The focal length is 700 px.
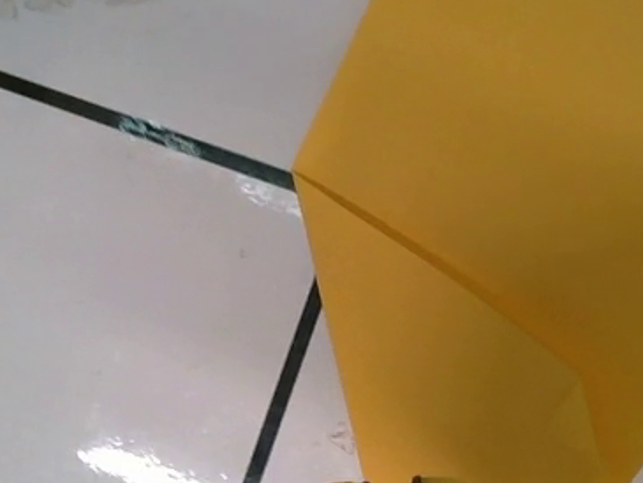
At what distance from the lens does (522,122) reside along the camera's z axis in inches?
5.53

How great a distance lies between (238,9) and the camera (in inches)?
6.36

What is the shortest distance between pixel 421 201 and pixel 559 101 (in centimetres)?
3.5

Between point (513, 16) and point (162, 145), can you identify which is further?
point (162, 145)

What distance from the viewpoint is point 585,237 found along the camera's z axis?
0.433 feet

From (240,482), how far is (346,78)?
94 mm

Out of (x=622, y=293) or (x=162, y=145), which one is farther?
(x=162, y=145)

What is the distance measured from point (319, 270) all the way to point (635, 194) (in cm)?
6.7

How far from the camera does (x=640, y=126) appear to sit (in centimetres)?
12.8

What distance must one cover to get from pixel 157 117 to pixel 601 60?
9.8 centimetres

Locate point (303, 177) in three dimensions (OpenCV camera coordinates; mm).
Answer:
(-4, -14, 157)

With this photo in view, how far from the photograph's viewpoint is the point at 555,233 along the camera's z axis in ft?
0.446

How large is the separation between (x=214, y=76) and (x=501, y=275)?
79mm

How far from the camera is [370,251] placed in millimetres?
151

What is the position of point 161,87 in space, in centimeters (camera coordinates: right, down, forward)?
(-3.7, -3.5, 16.5)

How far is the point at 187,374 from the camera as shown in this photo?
0.162m

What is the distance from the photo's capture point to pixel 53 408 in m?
0.169

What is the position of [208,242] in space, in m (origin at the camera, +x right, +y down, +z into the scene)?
(-0.025, 0.000, 0.162)

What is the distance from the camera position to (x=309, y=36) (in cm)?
15.8

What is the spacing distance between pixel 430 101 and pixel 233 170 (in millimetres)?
47
